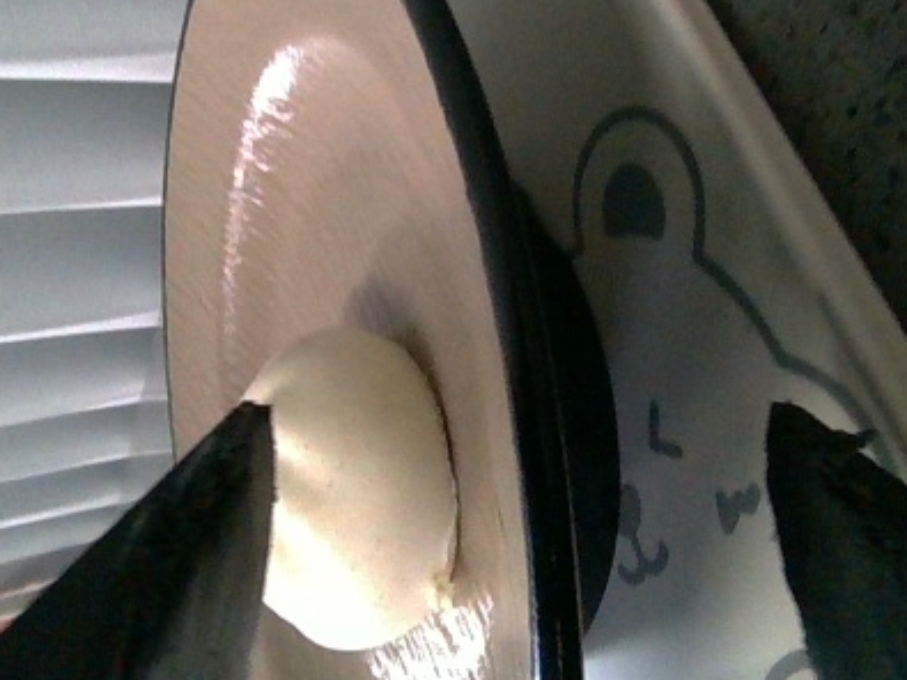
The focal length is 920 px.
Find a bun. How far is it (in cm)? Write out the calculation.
Location: (361, 492)
Edge pixels: (339, 327), (372, 650)
Apparent span = √((372 - 339)² + (650 - 327)²) = 325 px
Real span ≈ 5.7 cm
Distance from the camera = focal length · real span / apparent span = 920 · 5.7 / 325 = 16.1 cm
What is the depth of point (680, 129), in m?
0.138
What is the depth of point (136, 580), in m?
0.072
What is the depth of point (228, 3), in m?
0.210
